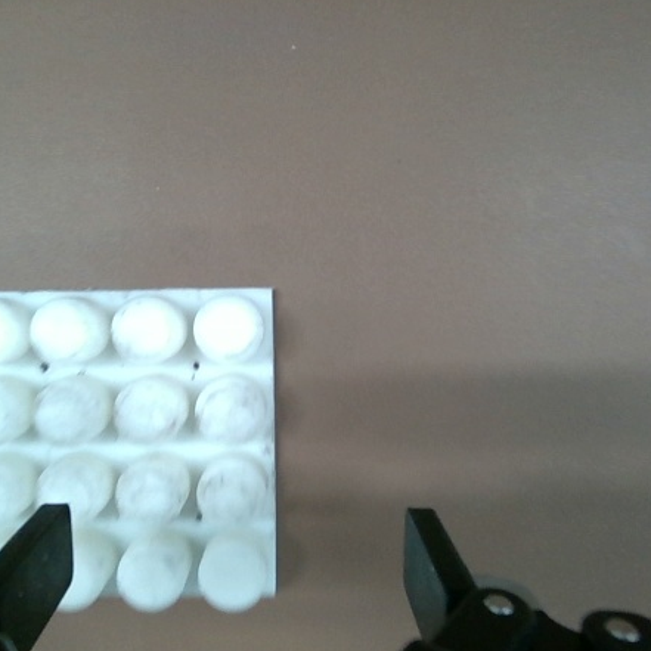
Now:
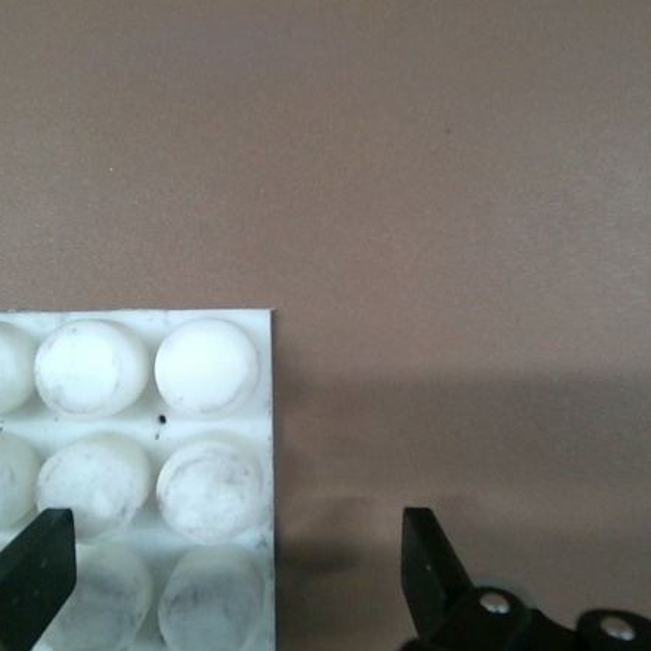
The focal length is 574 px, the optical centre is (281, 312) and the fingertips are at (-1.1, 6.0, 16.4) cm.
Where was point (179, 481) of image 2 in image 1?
[211, 404]
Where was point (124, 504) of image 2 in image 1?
[174, 419]
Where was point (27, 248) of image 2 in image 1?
[98, 245]
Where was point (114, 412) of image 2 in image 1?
[165, 358]
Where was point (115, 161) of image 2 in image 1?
[161, 183]
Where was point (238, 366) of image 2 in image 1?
[249, 327]
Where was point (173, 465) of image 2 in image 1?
[206, 393]
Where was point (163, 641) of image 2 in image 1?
[199, 516]
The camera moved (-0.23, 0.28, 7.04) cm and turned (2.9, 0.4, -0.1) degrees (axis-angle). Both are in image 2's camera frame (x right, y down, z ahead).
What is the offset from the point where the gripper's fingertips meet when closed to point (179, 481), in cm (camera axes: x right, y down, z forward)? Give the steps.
Match in image 1: (211, 404)
Lens distortion: small
Corrected for the turn = (211, 404) rotated by (-2.9, -0.4, 0.1) degrees = (206, 434)
Shift in y = 434 - 481 = -47 px
Pixels from centre = 434 - 312 = 122 px
Depth = (focal length · move down - pixels from centre · move ahead) / shift = (574 · 0.28 - 122 · 7.04) / (-47) = (160.72 - 858.88) / (-47) = -698.16 / (-47) = 14.9 cm
Right of the camera = (x - centre x) · depth / focal length = (179 - 281) · 14.9 / 574 = -2.6 cm
Down from the camera = (y - centre y) · depth / focal length = (481 - 312) · 14.9 / 574 = 4.4 cm
From the fingertips = (right, down, depth) - fingertips = (-2.6, 4.4, 14.9) - (-1.1, 6.0, 16.4) = (-1.5, -1.6, -1.5) cm
Between the fingers? maybe
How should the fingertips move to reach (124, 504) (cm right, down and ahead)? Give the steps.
Match in image 1: (174, 419)
Lens distortion: small
Corrected for the turn = (174, 419) rotated by (-2.9, -0.4, 0.1) degrees = (168, 449)
Shift in y = 449 - 504 = -55 px
Pixels from centre = 449 - 312 = 137 px
Depth = (focal length · move down - pixels from centre · move ahead) / shift = (574 · 0.28 - 137 · 7.04) / (-55) = (160.72 - 964.48) / (-55) = -803.76 / (-55) = 14.6 cm
Right of the camera = (x - centre x) · depth / focal length = (124 - 281) · 14.6 / 574 = -4.0 cm
Down from the camera = (y - centre y) · depth / focal length = (504 - 312) · 14.6 / 574 = 4.9 cm
From the fingertips = (right, down, depth) - fingertips = (-4.0, 4.9, 14.6) - (-1.1, 6.0, 16.4) = (-2.9, -1.1, -1.8) cm
Between the fingers? maybe
